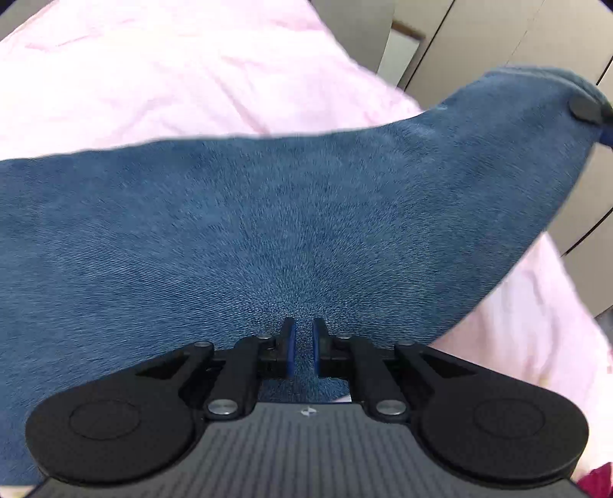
> How far is the pink bedspread at (172, 76) from where the picture was taken?
~24.3 centimeters
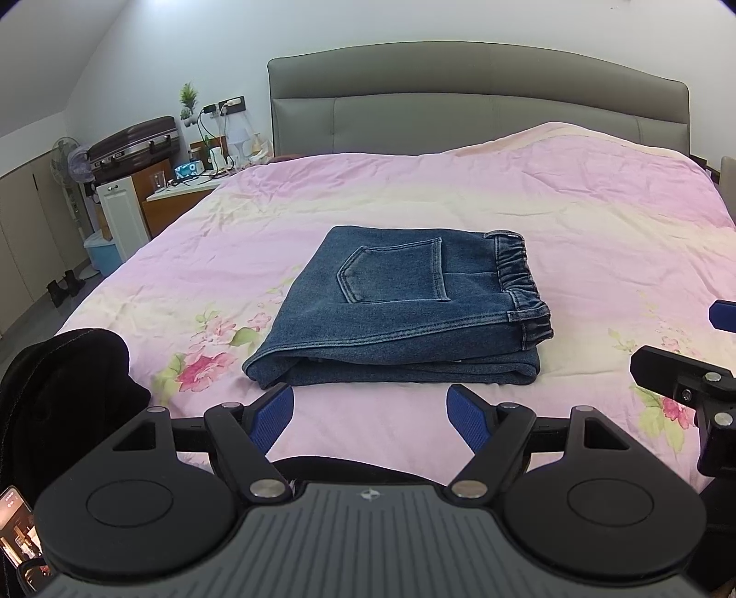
> How far is the spot at (218, 176) from where the picture was taken?
~130.9 centimeters
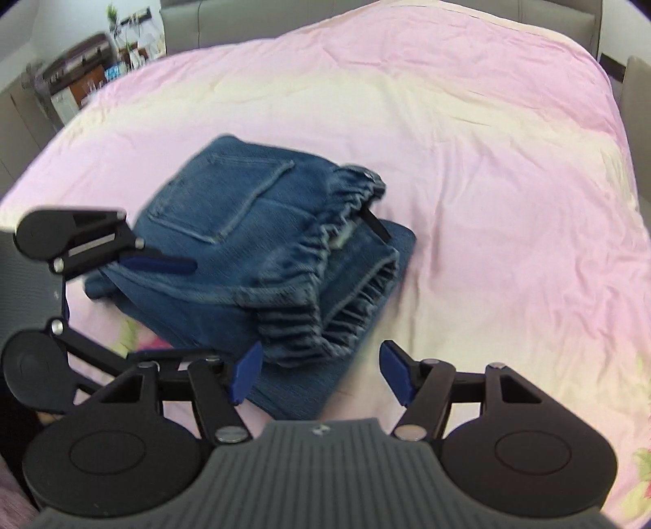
> How far is the pink bedsheet at (468, 143) from where the picture was taken?
~35.2 centimeters
